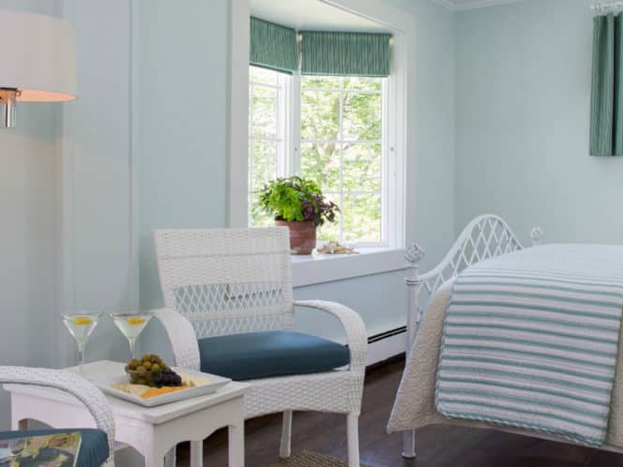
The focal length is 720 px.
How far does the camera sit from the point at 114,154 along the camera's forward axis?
2477 millimetres

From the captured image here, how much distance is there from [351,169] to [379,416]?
5.77ft

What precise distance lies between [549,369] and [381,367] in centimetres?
191

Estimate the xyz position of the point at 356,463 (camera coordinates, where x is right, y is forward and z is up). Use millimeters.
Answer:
(146, 2344, -749)

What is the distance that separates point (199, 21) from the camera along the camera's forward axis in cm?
288

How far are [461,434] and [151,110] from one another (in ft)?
5.85

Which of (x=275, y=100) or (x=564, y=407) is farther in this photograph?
(x=275, y=100)

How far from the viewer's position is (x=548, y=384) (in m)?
2.17

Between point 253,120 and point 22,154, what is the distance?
74.1 inches

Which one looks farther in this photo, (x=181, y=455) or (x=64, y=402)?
(x=181, y=455)

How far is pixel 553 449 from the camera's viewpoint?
2785 mm

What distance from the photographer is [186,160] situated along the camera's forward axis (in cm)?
284

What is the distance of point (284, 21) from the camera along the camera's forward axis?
4.04 meters

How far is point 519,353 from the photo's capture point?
2223mm

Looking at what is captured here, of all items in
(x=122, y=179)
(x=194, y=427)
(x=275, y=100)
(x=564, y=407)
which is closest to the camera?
(x=194, y=427)

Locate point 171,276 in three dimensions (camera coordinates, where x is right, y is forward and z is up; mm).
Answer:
(-481, 2471, -149)

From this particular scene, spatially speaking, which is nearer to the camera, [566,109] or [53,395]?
[53,395]

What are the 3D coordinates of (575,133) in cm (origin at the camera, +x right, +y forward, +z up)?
(163, 444, 62)

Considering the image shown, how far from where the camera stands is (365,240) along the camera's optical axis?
4.45 m

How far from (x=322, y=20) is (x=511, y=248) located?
6.03 feet

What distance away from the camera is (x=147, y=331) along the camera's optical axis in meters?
2.70

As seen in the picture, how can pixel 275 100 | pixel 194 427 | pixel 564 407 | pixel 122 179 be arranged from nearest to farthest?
1. pixel 194 427
2. pixel 564 407
3. pixel 122 179
4. pixel 275 100

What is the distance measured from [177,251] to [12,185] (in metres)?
0.58
